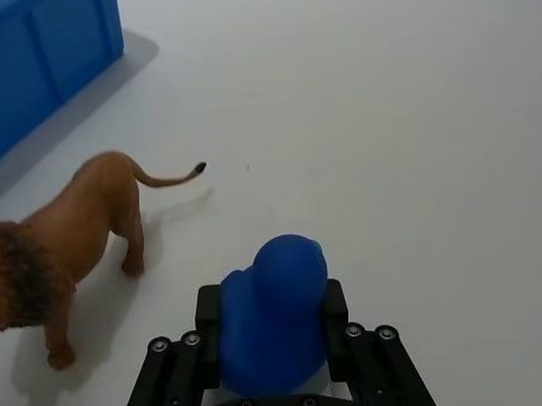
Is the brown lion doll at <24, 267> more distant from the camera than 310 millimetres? no
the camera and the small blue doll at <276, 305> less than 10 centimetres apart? no
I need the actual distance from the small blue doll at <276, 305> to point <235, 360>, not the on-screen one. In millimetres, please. 23
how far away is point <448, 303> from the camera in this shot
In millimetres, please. 199
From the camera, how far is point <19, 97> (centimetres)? 22.1
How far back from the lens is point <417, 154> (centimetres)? 25.2
